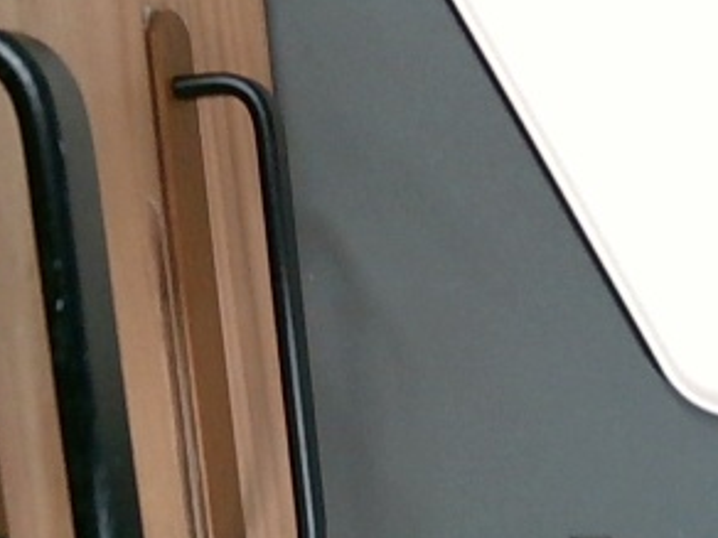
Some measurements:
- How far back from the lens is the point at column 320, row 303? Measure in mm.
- The point at column 320, row 303 sits about 439 millimetres away.
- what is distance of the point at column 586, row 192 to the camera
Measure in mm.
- Around 405 millimetres.
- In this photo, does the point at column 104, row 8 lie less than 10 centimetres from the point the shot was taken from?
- no
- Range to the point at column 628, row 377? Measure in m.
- 0.416 metres or so.
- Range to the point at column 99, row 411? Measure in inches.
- Somewhere near 6.5 inches.
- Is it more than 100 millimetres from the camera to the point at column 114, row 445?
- yes
